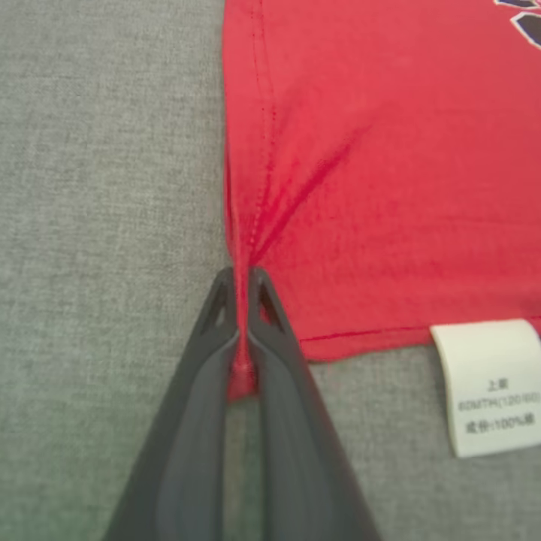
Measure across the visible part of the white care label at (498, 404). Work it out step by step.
True size ≈ 3.1 cm
Endpoints: (483, 322), (507, 450)
Apparent size = √((507 − 483)² + (450 − 322)²) = 130 px
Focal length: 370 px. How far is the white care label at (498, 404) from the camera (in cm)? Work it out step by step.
Distance = focal length × true size / apparent size = 370 × 3.1 / 130 = 8.8 cm
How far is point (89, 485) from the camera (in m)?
0.079
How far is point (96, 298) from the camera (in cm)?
9.5
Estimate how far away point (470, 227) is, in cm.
11.1
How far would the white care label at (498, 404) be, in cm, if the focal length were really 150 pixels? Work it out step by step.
Distance = focal length × true size / apparent size = 150 × 3.1 / 130 = 3.6 cm
